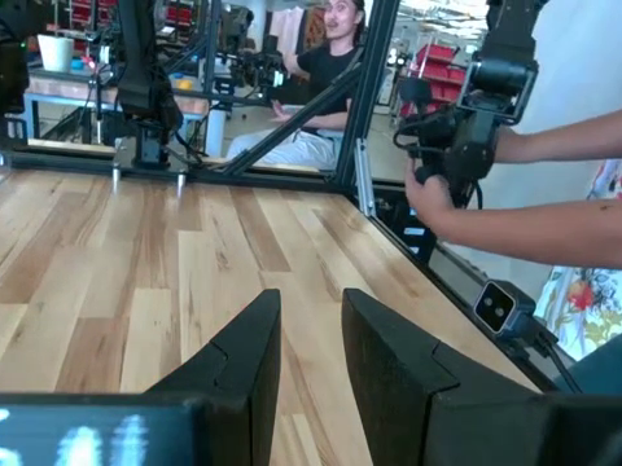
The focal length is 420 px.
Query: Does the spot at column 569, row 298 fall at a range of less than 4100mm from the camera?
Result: yes
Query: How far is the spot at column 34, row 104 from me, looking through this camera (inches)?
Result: Estimated at 60in.
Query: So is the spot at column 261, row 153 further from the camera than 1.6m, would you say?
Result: no
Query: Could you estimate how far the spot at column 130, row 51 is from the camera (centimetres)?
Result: It's 61cm away.
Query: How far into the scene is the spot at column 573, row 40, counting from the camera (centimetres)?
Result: Estimated at 214cm.
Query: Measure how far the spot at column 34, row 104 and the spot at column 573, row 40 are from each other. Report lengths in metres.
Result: roughly 2.45m
